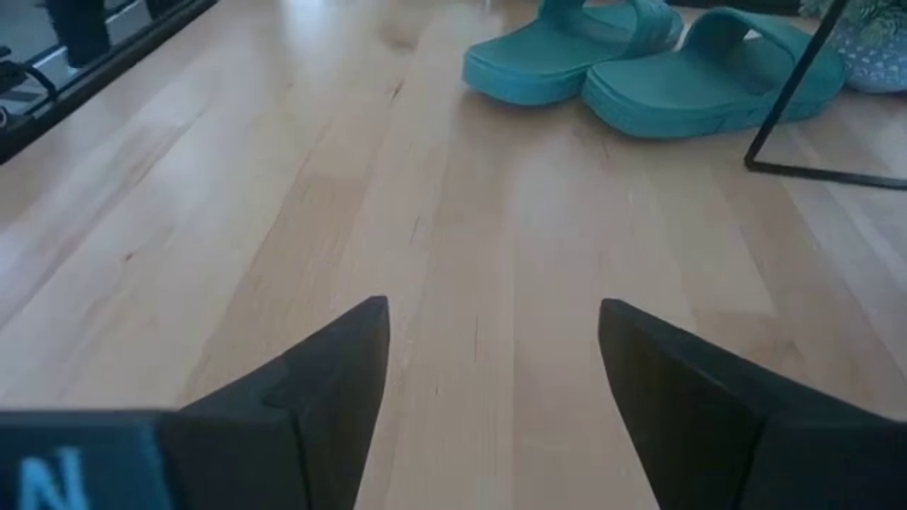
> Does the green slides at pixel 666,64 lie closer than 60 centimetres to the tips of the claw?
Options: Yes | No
Yes
